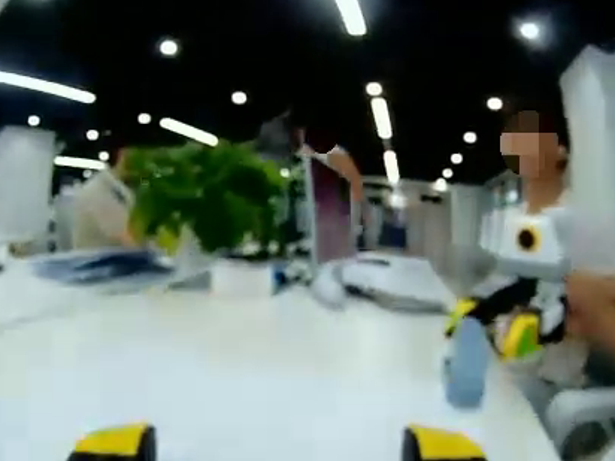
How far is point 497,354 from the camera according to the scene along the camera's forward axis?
28.3 cm

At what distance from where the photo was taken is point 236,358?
0.24 m

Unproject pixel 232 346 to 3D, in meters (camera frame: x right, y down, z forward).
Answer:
(-0.068, 0.104, 0.270)

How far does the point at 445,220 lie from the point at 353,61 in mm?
3715

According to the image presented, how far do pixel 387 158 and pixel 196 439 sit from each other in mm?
5761

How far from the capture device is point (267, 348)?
0.898 ft

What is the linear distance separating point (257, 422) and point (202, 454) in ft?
0.14

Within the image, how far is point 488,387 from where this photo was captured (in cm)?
20.7

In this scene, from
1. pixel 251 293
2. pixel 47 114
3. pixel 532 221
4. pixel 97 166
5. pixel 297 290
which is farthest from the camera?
pixel 97 166

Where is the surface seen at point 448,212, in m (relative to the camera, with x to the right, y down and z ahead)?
(2.729, -0.426, 5.793)

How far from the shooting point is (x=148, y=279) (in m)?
0.51

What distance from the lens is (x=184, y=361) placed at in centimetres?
22.4

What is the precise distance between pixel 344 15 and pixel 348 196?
2105 millimetres

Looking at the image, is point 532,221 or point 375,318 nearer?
point 532,221

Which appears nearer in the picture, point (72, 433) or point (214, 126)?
point (72, 433)

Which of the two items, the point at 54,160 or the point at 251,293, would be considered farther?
the point at 54,160

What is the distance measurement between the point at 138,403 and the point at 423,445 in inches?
6.49

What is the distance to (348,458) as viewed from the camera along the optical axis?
127mm

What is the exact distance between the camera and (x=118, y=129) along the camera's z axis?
15.928 ft

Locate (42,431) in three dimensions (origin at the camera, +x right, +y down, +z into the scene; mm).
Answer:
(-142, 100, 99)

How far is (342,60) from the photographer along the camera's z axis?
327.8cm

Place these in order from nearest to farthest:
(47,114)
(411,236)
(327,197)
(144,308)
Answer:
(144,308), (327,197), (47,114), (411,236)

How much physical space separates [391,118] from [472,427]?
5.02 m
